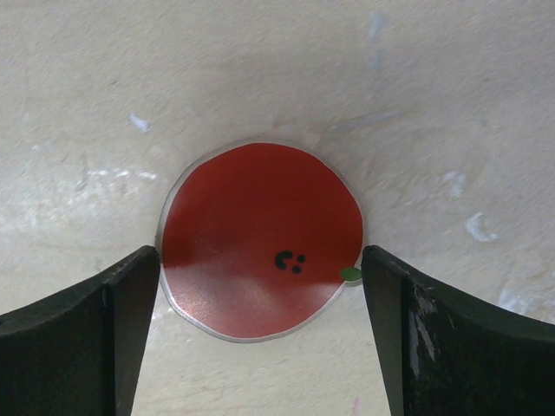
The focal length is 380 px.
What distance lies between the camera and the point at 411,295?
0.101 m

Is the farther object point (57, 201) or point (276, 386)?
point (276, 386)

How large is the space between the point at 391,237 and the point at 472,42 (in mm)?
75

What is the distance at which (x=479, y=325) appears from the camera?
0.239ft

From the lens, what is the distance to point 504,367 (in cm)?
6.2

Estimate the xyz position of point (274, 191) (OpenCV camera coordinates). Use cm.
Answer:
(-0.1, -0.6, 14.1)

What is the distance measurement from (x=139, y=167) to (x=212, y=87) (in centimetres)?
4.1

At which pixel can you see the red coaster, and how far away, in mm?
[263, 238], 146 mm

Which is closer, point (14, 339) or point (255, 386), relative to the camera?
point (14, 339)

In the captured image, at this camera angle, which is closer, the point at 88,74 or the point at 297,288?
the point at 88,74

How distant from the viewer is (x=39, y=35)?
12.7cm

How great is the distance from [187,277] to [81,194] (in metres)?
0.053

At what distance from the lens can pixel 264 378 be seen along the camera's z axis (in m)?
0.172

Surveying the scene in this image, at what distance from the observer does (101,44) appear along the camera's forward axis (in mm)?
128

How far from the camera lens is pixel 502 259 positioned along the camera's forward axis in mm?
156

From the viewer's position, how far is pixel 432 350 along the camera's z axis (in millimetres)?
89

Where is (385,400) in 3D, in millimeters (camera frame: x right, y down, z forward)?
(51, 91, 177)

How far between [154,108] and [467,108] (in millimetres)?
113
